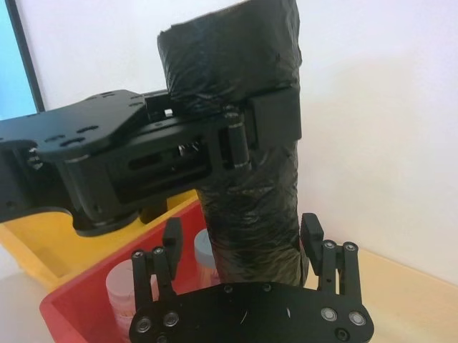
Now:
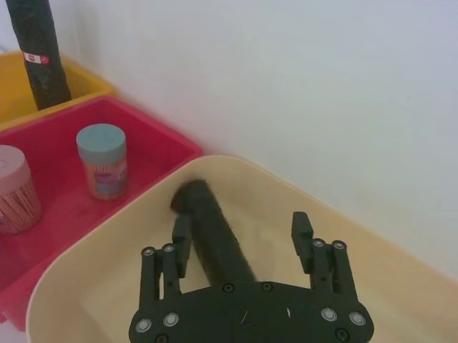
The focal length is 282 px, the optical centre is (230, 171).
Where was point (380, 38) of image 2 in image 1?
out of view
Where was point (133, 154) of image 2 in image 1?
hidden
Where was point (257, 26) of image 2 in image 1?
[355, 126]
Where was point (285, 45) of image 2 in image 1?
[387, 138]
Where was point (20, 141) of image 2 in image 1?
hidden
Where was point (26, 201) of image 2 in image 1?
hidden
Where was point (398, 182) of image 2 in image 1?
out of view
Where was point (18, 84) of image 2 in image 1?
hidden
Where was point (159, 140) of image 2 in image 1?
hidden
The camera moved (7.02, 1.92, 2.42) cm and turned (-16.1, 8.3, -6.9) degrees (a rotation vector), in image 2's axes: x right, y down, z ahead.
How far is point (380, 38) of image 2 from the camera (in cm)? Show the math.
Match in image 1: out of view, so can't triangulate
Estimated depth ≈ 20.4 cm
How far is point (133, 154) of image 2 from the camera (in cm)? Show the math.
Match in image 1: hidden, so can't triangulate
Estimated depth ≈ 39.5 cm
